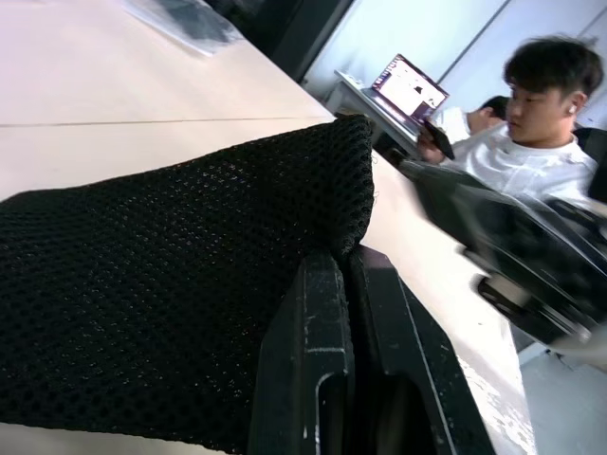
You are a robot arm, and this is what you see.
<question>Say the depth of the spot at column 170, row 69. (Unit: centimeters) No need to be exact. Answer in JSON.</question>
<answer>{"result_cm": 39}</answer>
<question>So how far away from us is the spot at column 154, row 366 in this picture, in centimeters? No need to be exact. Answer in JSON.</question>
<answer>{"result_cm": 9}</answer>
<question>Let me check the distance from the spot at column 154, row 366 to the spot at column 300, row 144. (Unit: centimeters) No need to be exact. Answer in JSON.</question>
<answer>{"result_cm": 8}</answer>
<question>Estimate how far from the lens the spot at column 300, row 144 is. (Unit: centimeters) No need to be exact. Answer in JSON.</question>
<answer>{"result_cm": 12}</answer>
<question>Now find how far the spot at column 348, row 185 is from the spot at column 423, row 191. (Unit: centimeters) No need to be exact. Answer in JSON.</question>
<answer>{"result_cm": 5}</answer>
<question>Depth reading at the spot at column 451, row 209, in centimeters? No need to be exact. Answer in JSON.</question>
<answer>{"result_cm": 13}</answer>
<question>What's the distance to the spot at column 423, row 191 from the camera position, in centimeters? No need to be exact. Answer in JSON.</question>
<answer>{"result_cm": 14}</answer>
